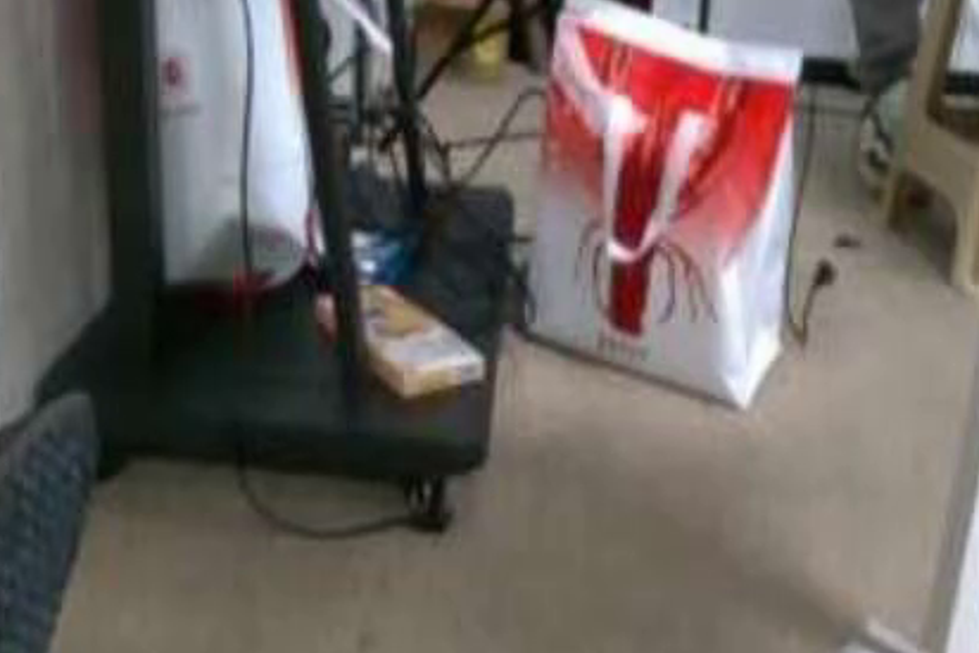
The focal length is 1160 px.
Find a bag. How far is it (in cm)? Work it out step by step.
Position in the image: (664, 233)
Edge pixels: (541, 189), (789, 210)
Apparent size = √((789 − 541)² + (210 − 189)²) = 249 px
Real size ≈ 28.7 cm
Depth = focal length × real size ÷ apparent size = 1160 × 28.7 ÷ 249 = 133.7 cm
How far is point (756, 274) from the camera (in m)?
1.324
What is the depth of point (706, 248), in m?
1.292
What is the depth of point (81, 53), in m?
1.126
